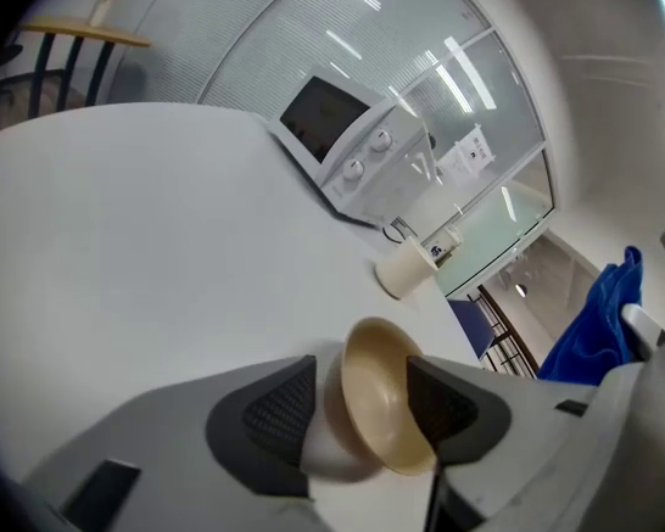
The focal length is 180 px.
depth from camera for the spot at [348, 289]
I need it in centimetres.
23.9 centimetres
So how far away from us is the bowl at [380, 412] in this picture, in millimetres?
110 millimetres
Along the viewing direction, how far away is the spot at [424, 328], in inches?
12.5 inches
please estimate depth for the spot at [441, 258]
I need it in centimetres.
53.4 centimetres
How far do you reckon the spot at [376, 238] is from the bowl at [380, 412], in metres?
0.441 metres
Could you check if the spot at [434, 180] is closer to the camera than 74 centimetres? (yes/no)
yes
